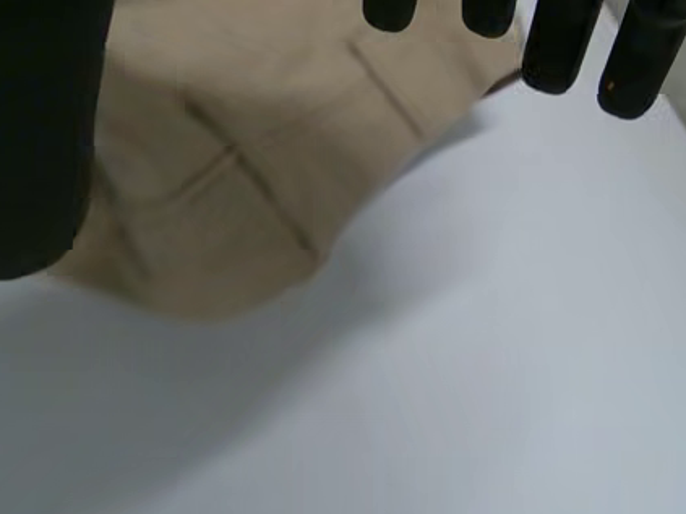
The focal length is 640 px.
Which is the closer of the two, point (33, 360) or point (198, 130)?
Point (33, 360).
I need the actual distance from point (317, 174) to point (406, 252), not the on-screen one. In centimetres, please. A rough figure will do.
Approximately 5 cm.
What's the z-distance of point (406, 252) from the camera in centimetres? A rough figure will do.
Approximately 27 cm.
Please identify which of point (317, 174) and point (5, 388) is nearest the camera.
Point (5, 388).
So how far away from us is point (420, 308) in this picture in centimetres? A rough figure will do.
Approximately 26 cm.
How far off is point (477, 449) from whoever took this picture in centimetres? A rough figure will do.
Approximately 25 cm.
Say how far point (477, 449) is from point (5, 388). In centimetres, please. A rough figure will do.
Approximately 16 cm.
